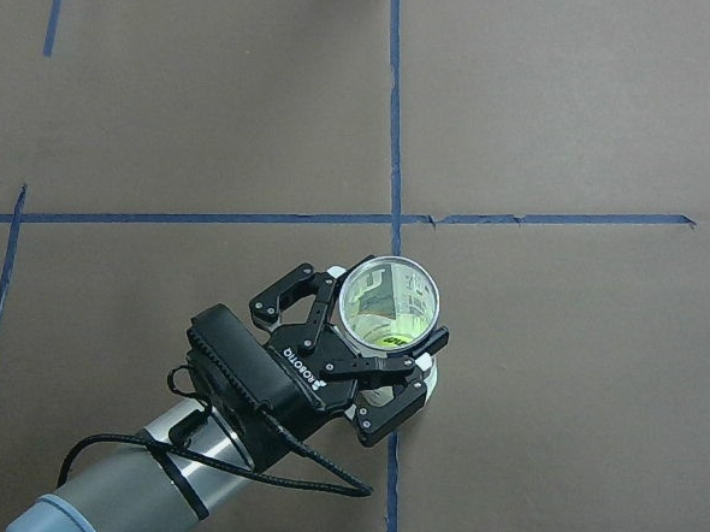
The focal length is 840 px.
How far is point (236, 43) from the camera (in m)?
0.98
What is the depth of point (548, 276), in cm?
88.0
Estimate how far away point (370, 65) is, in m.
0.97
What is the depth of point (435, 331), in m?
0.64
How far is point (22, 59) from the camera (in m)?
0.97
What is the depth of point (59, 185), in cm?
90.5
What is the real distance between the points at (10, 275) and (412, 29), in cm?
52.0
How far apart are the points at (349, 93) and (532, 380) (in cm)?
38.9
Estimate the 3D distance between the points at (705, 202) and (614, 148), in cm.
11.5
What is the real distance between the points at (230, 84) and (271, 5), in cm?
11.9
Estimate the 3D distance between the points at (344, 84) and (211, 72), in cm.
15.5
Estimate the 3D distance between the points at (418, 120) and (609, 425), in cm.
39.4
